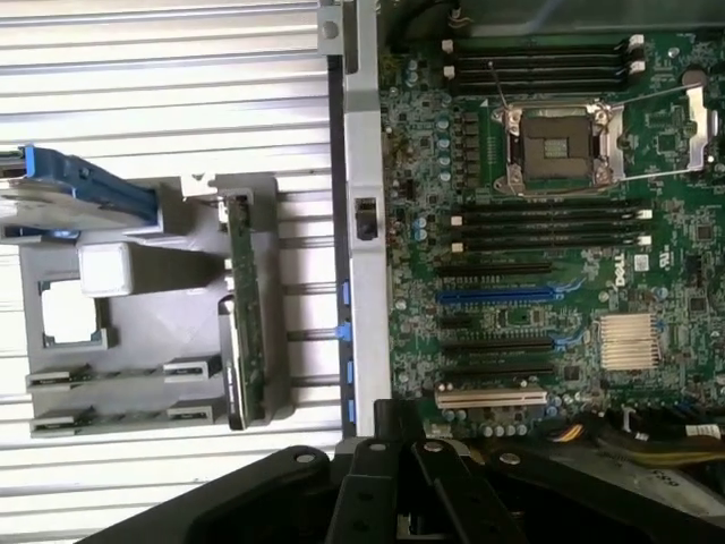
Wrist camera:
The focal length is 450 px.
Prompt: how far between the point at [126, 282] and the CPU socket seen at [560, 147]
Answer in meters.
Response: approximately 0.328 m

Prompt: How much farther from the viewer is the CPU socket seen at [560, 147] than the point at [295, 490]? Answer in meters.
Response: approximately 0.265 m

Prompt: What's the straight distance from the case wall seen at [359, 171] over to the point at [31, 477]? Answer in meters.
Response: approximately 0.405 m

Prompt: Of the point at [31, 477] and the case wall seen at [359, 171], is the latter farther from the camera?
Response: no

